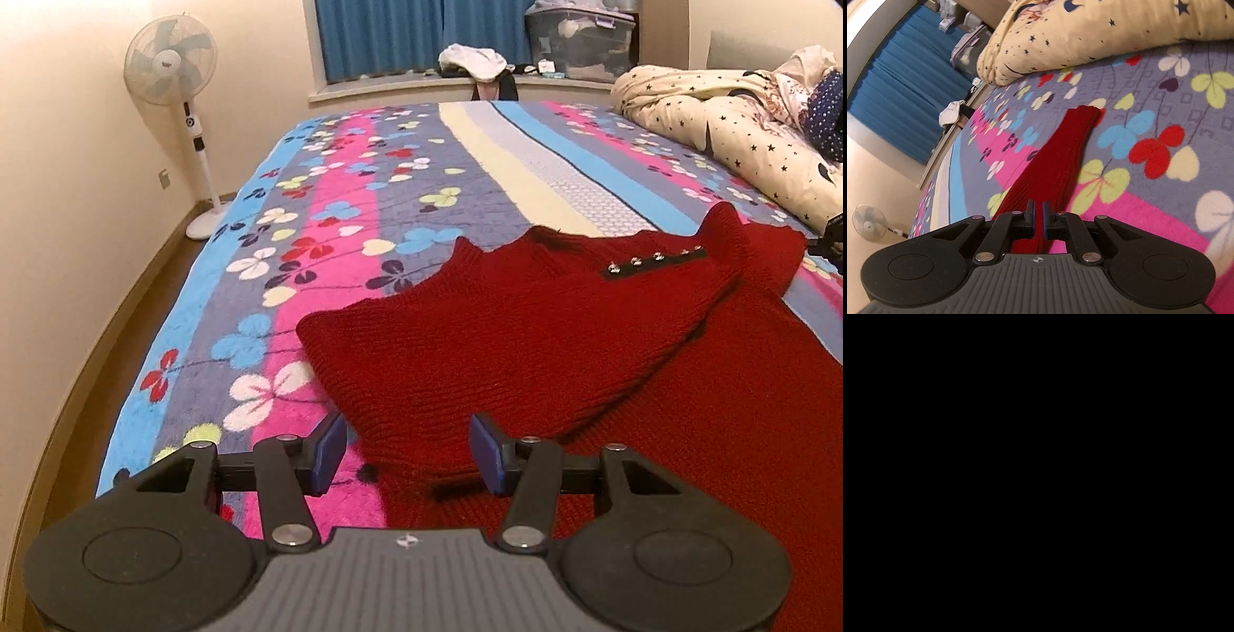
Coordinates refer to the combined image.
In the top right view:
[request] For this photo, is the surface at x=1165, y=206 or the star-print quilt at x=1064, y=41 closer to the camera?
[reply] the surface at x=1165, y=206
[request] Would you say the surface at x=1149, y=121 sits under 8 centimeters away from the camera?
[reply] no
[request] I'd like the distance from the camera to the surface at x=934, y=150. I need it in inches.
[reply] 85.8 inches
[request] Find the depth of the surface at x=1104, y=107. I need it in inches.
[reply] 10.0 inches
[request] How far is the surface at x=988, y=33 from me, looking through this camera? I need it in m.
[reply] 1.536 meters
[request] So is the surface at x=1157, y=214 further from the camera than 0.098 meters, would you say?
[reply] yes
